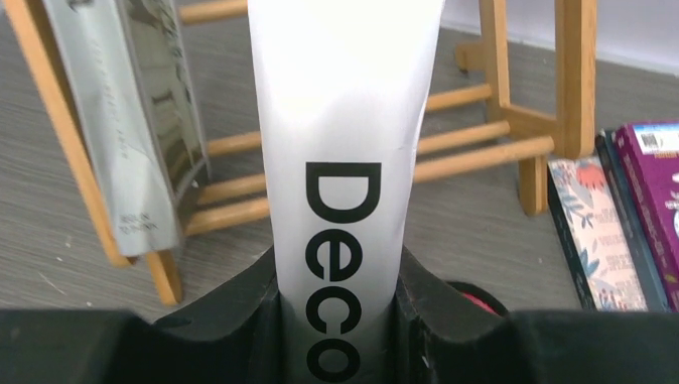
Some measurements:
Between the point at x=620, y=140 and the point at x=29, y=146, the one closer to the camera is the point at x=620, y=140.
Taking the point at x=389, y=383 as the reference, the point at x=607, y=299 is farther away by 260 millimeters.
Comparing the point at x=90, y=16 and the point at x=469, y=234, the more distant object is the point at x=469, y=234.
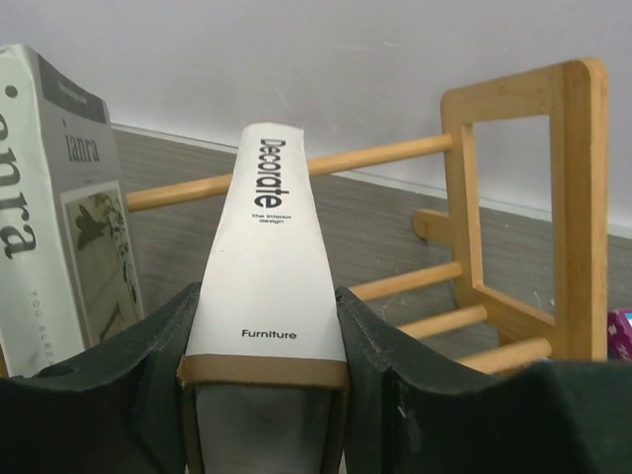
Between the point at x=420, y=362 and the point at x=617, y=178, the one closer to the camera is the point at x=420, y=362.
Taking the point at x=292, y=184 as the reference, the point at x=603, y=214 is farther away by 70 millimeters.
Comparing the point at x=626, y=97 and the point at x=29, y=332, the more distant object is the point at x=626, y=97.
